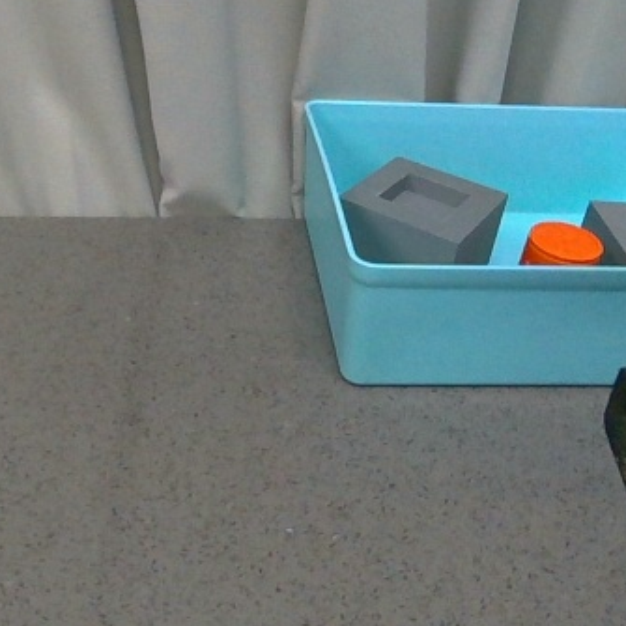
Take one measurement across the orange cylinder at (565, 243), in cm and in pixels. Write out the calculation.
Actual span ≈ 5.0 cm
Endpoints: (526, 243), (602, 243)
Span in the image = 602 - 526 = 76 px
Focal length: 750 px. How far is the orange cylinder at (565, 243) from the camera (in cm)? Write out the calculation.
Distance from the camera = focal length × actual span / span in the image = 750 × 5.0 / 76 = 49.3 cm
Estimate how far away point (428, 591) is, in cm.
36.4
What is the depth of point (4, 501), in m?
0.404
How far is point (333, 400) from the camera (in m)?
0.474
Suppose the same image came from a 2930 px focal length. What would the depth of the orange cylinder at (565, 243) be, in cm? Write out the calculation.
Distance from the camera = focal length × actual span / span in the image = 2930 × 5.0 / 76 = 192.8 cm
